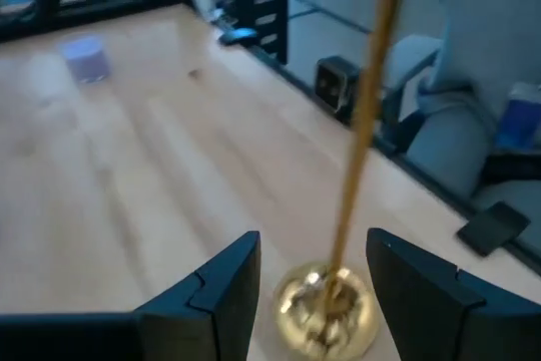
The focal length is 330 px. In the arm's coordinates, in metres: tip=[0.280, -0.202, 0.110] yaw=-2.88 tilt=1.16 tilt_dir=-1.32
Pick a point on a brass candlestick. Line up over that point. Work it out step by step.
Brass candlestick: at (326, 310)
Going straight down, the gripper lands at: (297, 360)
Error right in the picture ≈ 0.018 m
Error up in the picture ≈ 0.023 m
Picture right, in the arm's axes = (cos(yaw), sin(yaw)) = (cos(-2.88), sin(-2.88)) = (-0.966, -0.259)
Picture up, in the arm's axes = (-sin(yaw), cos(yaw)) = (0.259, -0.966)
Move = error right × picture right + error up × picture up = 0.018 × (-0.966, -0.259) + 0.023 × (0.259, -0.966) = (-0.011, -0.027) m
New position = tip + move = (0.280, -0.202) + (-0.011, -0.027) = (0.269, -0.229) m
Distance to move = √((-0.011)² + (-0.027)²) = 0.029 m
Lined up before moving (within 0.02 m)? 0.029 ≥ 0.02, so no
